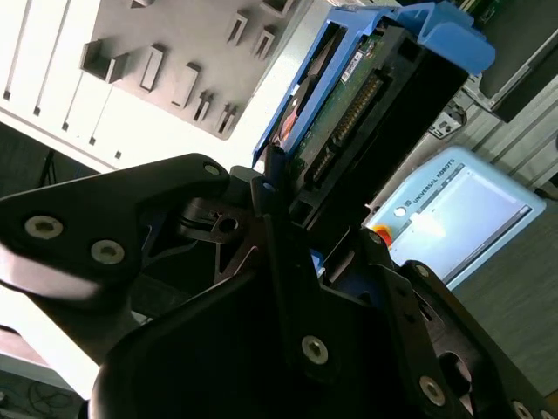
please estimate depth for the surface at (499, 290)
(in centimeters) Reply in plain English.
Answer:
The surface at (499, 290) lies at roughly 181.6 cm from the camera.
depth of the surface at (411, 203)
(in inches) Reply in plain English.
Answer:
From where the picture was taken, the surface at (411, 203) is about 20.1 in away.
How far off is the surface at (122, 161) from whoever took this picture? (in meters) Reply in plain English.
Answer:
The surface at (122, 161) appears at a camera distance of 0.519 m.
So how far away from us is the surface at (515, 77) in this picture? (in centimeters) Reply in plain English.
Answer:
The surface at (515, 77) is at a depth of 29.6 cm.
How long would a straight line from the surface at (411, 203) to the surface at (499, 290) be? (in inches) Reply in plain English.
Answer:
Taking depth into account, the surface at (411, 203) and the surface at (499, 290) are 66.5 in apart.
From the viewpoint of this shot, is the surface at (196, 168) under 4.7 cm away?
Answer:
nope
